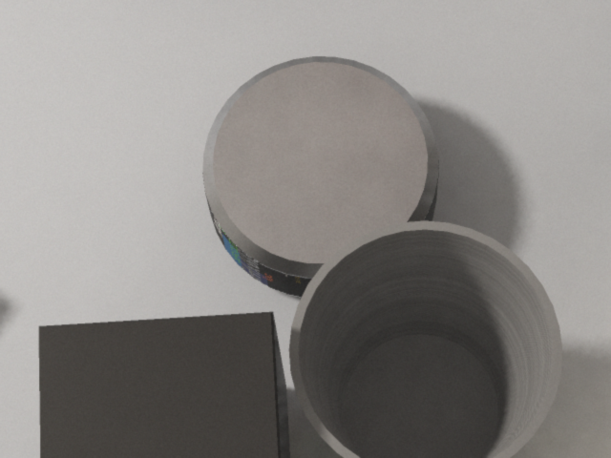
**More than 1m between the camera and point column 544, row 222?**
No

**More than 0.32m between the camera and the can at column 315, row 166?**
Yes

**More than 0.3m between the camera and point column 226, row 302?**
Yes

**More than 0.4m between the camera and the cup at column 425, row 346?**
Yes

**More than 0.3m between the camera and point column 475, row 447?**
Yes

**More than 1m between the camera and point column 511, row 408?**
No

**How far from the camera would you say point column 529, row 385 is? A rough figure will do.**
Somewhere near 0.69m.

